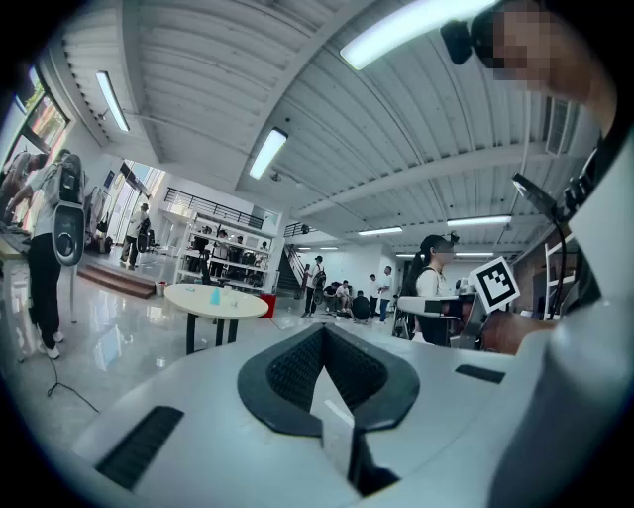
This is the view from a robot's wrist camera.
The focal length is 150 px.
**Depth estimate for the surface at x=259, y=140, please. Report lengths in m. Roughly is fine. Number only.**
1.9

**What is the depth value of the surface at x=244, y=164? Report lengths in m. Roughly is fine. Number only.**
2.2

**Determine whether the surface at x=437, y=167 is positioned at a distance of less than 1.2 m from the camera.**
nope

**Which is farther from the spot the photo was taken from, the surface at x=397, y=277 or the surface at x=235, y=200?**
surface at x=235, y=200

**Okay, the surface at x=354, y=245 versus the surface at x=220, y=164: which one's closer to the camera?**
surface at x=220, y=164

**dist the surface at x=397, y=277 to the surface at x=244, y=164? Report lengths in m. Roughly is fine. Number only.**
6.1

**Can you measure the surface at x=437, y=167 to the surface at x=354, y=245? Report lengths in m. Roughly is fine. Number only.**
4.4

